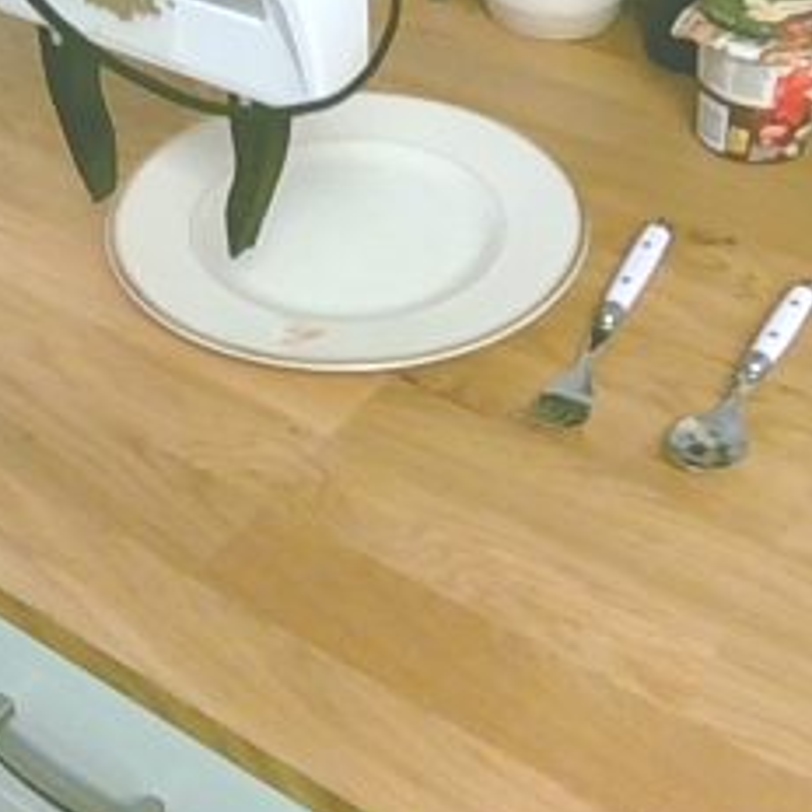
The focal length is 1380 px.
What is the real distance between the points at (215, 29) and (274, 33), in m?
0.031
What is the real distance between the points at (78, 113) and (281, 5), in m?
0.161
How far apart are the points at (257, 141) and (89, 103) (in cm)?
10.0
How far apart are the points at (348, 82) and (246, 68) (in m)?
0.043
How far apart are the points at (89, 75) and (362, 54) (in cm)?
14.8
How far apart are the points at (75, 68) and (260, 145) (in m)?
0.104
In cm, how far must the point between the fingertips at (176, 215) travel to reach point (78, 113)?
6.8
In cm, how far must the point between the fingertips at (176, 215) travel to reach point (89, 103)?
6.9
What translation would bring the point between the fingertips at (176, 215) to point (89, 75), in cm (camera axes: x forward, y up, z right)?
-3.3, 6.4, -3.7
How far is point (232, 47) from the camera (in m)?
0.578
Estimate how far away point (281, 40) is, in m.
0.561
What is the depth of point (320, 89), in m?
0.563
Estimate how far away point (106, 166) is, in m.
0.689
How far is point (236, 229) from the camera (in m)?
0.649
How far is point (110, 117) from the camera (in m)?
0.678
